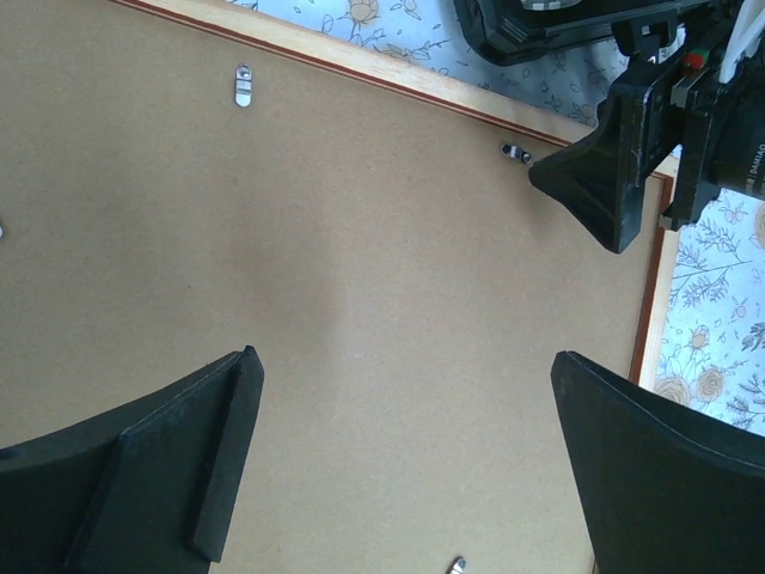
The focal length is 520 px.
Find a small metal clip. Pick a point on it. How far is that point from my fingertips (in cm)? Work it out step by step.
Where the fingertips would meet: at (406, 357), depth ≈ 14.9 cm
Small metal clip: at (244, 74), depth ≈ 27.8 cm
Ahead = object depth - fingertip depth = 27.8 - 14.9 = 12.9 cm
Right of the fingertips ≈ -9.0 cm
Down from the fingertips ≈ -13.7 cm
Straight-line distance = sqrt(ahead^2 + right^2 + down^2) = sqrt(12.9^2 + (-9.0)^2 + (-13.7)^2) = 20.9 cm
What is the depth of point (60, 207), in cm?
25.5
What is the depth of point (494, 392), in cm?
33.8
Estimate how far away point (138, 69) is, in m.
0.26
